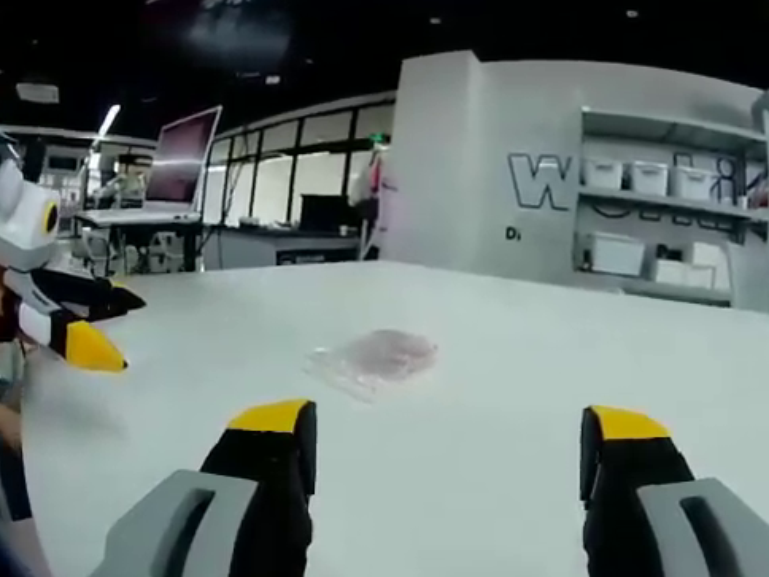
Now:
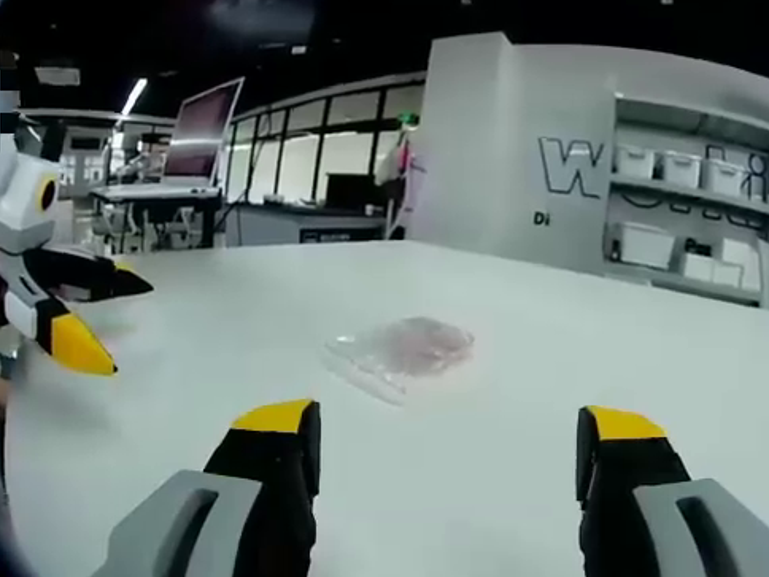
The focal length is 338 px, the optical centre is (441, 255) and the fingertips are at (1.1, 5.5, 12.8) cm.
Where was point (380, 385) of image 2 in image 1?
[355, 386]
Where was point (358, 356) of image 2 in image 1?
[334, 363]
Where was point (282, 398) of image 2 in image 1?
[277, 398]
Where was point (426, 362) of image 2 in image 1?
[395, 367]
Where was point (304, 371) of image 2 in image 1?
[286, 378]
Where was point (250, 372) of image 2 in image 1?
[239, 381]
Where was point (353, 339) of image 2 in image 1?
[330, 349]
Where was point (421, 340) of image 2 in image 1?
[389, 349]
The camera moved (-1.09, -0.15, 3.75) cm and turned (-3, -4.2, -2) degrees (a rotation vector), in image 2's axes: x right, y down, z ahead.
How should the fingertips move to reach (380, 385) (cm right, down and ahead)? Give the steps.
Same point in image 1: (355, 386)
Lens distortion: too large to triangulate
Depth by eye ≈ 23.9 cm
Right of the camera ≈ -4.6 cm
Down from the camera ≈ 9.9 cm
From the fingertips = (right, down, depth) - fingertips = (-4.6, 9.9, 23.9) - (1.1, 5.5, 12.8) = (-5.7, 4.4, 11.1) cm
Would closing now pinch that exact spot? no
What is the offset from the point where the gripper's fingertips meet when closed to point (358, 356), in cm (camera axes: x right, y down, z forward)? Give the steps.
Same point in image 1: (334, 363)
Lens distortion: too large to triangulate
Depth by eye ≈ 26.7 cm
Right of the camera ≈ -6.9 cm
Down from the camera ≈ 8.5 cm
From the fingertips = (right, down, depth) - fingertips = (-6.9, 8.5, 26.7) - (1.1, 5.5, 12.8) = (-8.0, 3.0, 13.9) cm
Would closing now pinch that exact spot? no
